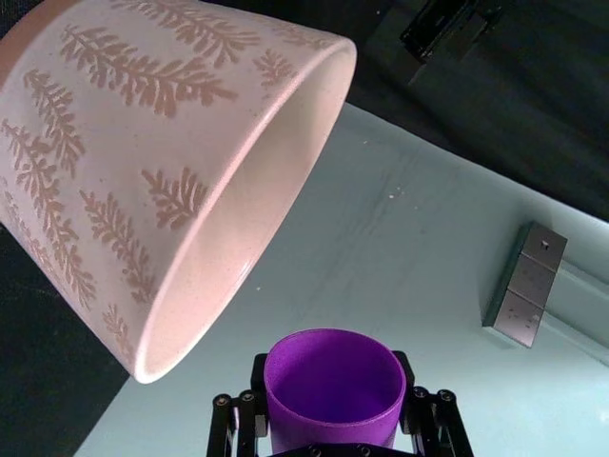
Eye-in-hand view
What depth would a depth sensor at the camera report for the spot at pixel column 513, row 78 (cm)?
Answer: 72.5cm
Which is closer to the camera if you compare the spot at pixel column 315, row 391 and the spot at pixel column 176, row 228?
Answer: the spot at pixel column 176, row 228
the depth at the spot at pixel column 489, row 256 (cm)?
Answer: 81.5cm
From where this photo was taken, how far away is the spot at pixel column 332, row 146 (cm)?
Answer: 84.8cm
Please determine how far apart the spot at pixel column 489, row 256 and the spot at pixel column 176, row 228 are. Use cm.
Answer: 85.9cm
